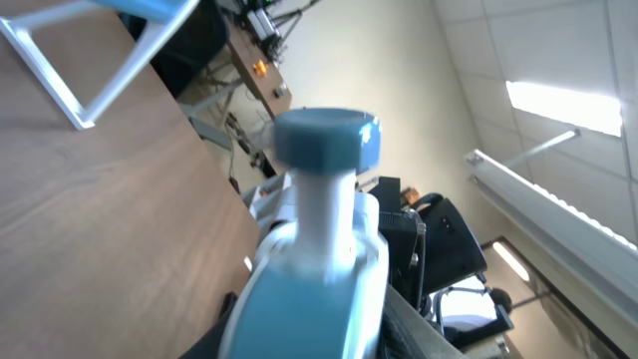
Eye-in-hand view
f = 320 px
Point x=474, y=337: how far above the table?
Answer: 40.2 cm
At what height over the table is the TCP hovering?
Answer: 34.2 cm
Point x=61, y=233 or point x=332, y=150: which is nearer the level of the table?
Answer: Point x=61, y=233
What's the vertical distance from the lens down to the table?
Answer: 37.3 cm
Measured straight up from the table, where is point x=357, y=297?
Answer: 36.0 cm
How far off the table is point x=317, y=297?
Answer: 35.2 cm
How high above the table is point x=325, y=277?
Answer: 35.5 cm
